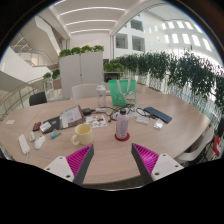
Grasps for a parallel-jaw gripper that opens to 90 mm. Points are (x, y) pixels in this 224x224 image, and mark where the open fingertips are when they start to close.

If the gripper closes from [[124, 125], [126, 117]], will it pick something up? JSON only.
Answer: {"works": false, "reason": "finger_hits_object"}

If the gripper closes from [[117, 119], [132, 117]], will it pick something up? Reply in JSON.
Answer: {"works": false, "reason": "misses"}

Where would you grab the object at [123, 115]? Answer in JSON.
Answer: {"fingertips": [[114, 115], [128, 114]]}

